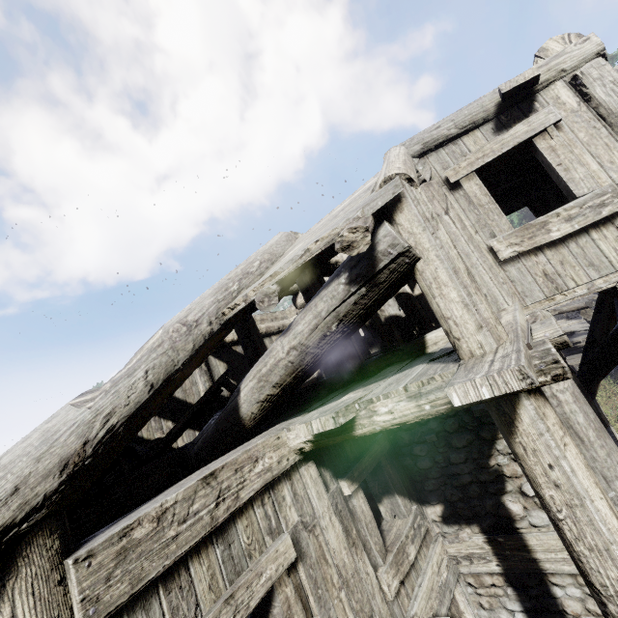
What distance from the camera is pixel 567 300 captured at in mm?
3865

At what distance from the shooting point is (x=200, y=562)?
2473 millimetres

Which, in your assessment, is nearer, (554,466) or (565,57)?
(554,466)

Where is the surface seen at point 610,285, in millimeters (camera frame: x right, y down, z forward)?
(3574, -280, 3660)

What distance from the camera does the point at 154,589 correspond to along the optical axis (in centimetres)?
219

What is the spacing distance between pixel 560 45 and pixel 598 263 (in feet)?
9.06

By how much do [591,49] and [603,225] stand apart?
202 cm

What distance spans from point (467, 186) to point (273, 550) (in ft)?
16.4

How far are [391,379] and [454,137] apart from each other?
3583mm

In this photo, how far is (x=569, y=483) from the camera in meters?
2.18

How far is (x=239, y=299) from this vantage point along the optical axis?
3412 millimetres

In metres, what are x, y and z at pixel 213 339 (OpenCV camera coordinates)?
(-1.06, 0.34, 3.46)

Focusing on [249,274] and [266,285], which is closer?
[266,285]

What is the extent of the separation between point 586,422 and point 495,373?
318cm

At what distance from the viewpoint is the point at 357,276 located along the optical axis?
2.83 metres

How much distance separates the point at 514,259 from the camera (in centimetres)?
420

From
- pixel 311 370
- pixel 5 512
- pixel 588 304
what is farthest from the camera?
pixel 588 304

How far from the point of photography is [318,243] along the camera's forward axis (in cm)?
279

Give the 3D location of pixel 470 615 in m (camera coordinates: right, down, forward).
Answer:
(2.43, 4.60, 4.64)

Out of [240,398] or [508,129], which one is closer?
[240,398]

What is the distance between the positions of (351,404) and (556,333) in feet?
6.65

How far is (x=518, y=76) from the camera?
3760mm

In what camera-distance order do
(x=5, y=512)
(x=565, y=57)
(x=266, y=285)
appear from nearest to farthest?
(x=5, y=512)
(x=266, y=285)
(x=565, y=57)
